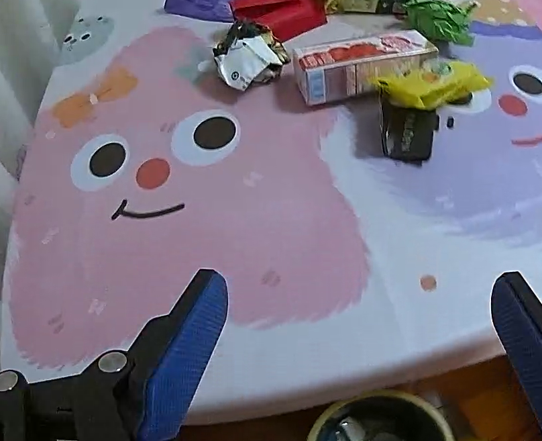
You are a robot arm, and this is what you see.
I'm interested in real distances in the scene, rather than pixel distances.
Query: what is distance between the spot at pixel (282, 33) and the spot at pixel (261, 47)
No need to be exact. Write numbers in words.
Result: seventy millimetres
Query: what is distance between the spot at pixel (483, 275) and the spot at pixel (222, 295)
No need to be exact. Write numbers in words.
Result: two hundred fifty-three millimetres
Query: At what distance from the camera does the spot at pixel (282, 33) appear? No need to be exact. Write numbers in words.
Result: four hundred forty-nine millimetres
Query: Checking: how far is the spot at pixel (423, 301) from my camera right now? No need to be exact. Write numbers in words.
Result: two hundred ninety-two millimetres
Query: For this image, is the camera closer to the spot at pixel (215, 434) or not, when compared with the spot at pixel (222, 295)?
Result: no
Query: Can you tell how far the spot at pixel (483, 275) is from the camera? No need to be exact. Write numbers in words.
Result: two hundred ninety-four millimetres
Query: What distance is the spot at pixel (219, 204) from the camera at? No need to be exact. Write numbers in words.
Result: three hundred fifty-one millimetres
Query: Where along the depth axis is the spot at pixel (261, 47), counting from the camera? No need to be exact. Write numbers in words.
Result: three hundred ninety-seven millimetres
